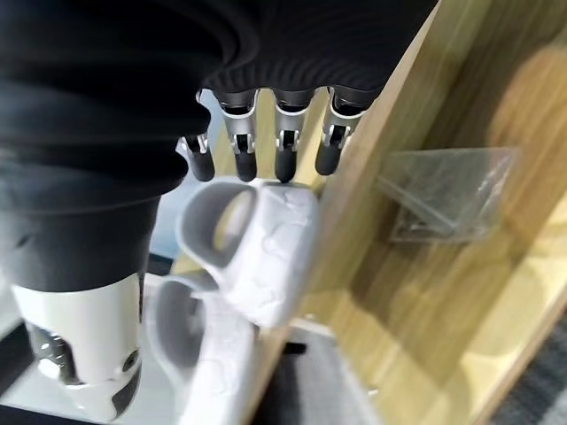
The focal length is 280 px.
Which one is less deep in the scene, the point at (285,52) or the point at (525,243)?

The point at (285,52)

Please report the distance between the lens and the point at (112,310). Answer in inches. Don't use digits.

Three inches

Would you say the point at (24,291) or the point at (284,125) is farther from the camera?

The point at (284,125)

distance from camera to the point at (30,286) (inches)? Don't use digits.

Three inches

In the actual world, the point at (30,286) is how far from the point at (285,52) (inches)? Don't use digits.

Three inches

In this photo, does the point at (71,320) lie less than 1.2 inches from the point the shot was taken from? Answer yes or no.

No

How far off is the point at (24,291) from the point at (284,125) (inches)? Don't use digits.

Four inches

